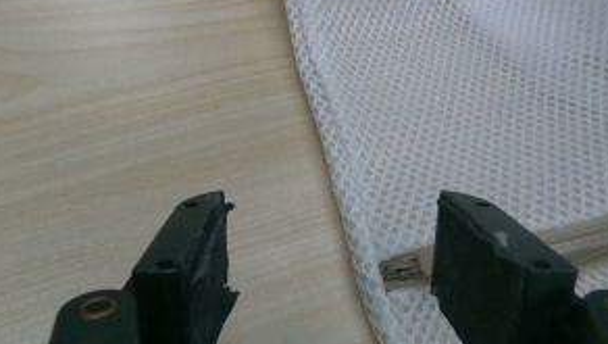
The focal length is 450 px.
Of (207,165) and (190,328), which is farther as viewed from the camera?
(207,165)

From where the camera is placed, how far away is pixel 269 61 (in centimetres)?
20.1

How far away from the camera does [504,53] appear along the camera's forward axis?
0.22m

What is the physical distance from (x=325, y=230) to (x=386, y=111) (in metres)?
0.06

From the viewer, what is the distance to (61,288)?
5.34 inches

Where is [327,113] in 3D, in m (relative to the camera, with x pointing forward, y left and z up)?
(0.185, -0.010, 0.023)

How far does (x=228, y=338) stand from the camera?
0.450 feet

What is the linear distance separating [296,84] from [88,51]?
0.09 meters

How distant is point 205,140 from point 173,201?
0.092 ft

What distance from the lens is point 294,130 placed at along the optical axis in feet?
0.60

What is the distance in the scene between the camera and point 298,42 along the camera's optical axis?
0.20m

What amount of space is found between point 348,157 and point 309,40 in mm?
60

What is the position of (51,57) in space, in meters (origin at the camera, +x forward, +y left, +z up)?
(0.180, 0.101, 0.046)

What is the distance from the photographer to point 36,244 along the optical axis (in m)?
0.14

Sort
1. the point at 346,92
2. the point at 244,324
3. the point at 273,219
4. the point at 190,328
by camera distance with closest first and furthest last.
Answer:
the point at 190,328, the point at 244,324, the point at 273,219, the point at 346,92

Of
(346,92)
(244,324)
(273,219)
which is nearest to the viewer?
(244,324)

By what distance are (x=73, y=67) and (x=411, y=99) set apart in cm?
13.9

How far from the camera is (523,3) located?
0.767 ft

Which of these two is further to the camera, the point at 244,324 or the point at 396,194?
the point at 396,194

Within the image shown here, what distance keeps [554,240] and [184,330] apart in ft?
0.48

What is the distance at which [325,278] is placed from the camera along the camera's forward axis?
15.4cm

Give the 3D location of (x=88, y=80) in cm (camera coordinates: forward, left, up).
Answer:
(17.8, 8.5, 3.6)

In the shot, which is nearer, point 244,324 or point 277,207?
point 244,324
